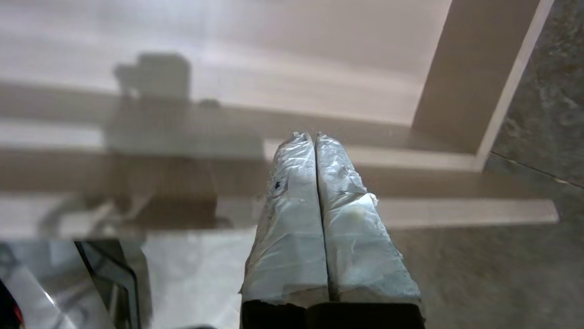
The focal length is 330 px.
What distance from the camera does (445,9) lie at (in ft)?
1.486

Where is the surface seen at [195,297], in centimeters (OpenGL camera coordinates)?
(-22.9, -31.5, -77.9)

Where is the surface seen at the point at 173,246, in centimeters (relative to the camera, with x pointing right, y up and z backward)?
(-25.6, -17.7, -70.9)

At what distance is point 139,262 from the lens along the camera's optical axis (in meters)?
0.696

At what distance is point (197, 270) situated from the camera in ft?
2.468

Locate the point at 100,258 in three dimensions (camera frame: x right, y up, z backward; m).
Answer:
(-0.296, -0.145, -0.506)

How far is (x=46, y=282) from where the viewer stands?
0.462m

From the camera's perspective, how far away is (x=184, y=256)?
28.59 inches

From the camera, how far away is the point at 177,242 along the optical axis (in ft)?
2.329

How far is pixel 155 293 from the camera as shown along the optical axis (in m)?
0.738

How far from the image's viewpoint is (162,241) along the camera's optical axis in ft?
2.285

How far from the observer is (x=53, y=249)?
0.457 m
